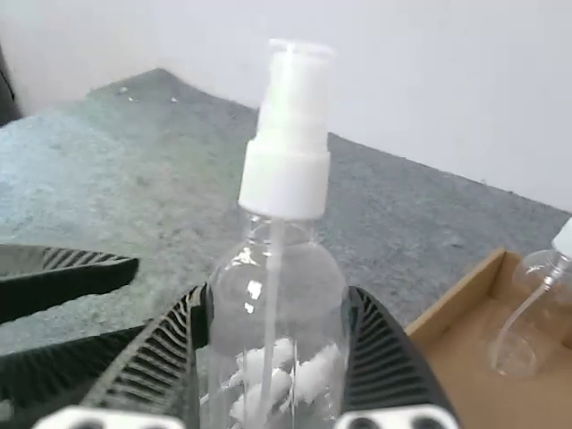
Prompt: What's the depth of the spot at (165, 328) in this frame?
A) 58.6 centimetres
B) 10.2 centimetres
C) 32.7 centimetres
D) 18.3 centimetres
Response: B

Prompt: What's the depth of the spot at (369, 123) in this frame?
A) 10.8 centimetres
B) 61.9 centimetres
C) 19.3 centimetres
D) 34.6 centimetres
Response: B

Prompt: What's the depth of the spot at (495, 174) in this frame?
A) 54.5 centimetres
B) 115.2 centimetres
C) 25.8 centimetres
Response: A

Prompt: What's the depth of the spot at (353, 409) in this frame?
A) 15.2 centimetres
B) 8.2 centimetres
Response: B

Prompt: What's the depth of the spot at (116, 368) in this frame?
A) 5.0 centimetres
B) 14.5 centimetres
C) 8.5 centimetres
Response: C

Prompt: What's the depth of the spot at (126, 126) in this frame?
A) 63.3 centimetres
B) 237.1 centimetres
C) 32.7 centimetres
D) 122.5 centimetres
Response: A

